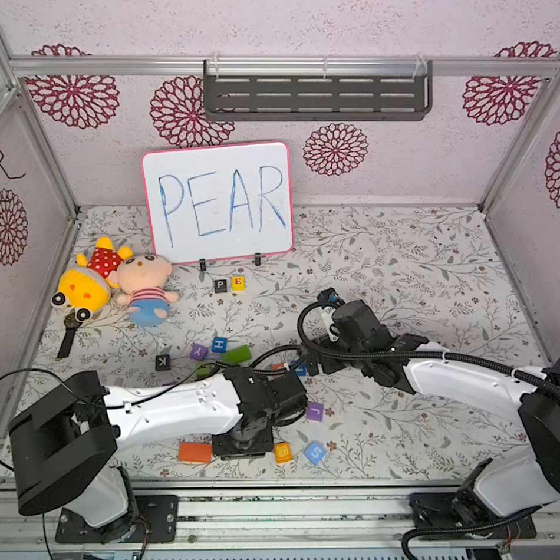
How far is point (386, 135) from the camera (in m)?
1.118
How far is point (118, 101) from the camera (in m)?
1.031
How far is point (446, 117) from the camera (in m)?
1.078
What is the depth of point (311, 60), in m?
0.937
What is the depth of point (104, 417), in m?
0.452
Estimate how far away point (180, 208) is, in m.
1.045
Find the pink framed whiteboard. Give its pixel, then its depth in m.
(220, 201), 1.062 m
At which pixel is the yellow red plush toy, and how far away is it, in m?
(85, 288), 0.984 m
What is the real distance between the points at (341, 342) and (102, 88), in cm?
76.6
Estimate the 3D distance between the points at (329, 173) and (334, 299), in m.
0.508
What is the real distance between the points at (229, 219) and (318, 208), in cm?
30.0
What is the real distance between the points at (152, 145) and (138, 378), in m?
0.575
